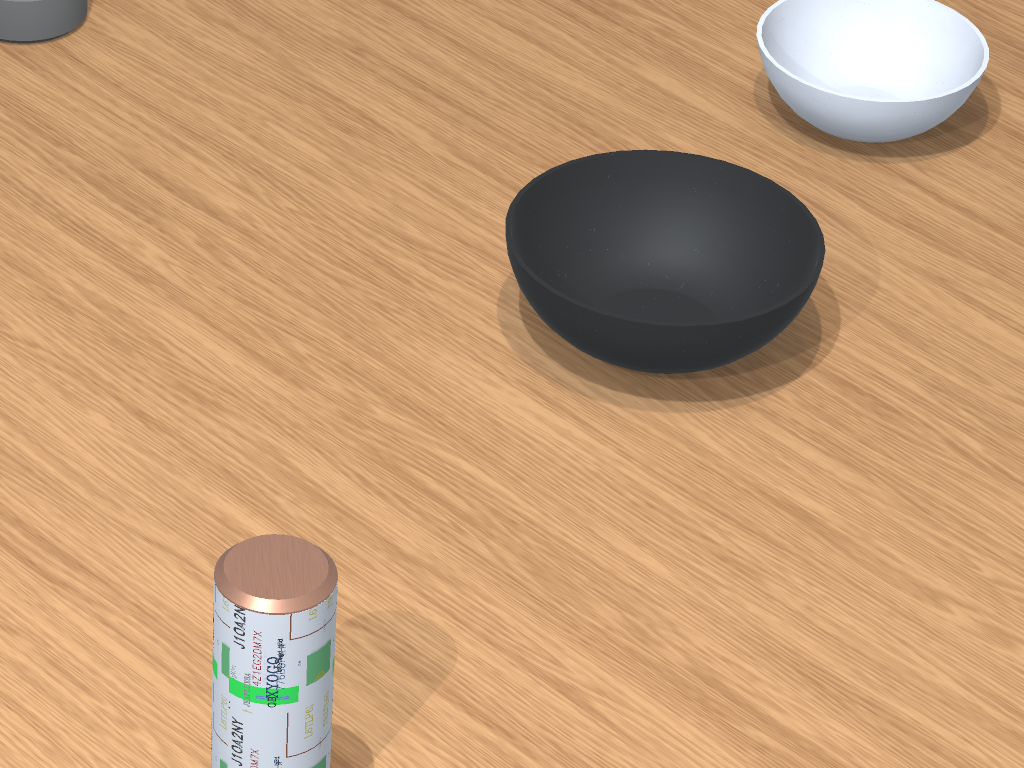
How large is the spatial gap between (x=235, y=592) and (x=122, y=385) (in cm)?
36.4

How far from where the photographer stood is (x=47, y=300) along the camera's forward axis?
6.146 feet

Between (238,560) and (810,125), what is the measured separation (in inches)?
27.31

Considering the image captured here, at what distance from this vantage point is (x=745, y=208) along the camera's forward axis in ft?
6.28

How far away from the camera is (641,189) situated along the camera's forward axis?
1.92m

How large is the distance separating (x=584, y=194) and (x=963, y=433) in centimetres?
25.3

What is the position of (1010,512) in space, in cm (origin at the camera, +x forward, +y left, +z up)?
(177.2, -25.4, -6.6)

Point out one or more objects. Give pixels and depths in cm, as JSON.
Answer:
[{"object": "bowl", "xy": [663, 258], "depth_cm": 192.3}]

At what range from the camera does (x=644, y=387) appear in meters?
1.84

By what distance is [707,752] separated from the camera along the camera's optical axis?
1607 millimetres

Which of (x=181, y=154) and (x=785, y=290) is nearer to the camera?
(x=785, y=290)

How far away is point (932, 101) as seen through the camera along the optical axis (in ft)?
6.59

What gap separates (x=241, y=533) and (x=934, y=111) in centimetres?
53.5

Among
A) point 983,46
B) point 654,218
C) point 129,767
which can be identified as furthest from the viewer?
point 983,46

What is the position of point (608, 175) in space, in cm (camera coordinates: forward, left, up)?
(191.8, -5.3, 11.5)

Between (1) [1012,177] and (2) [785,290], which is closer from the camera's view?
(2) [785,290]

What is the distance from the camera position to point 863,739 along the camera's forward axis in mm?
1622

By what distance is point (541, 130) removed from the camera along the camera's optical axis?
204.8 centimetres
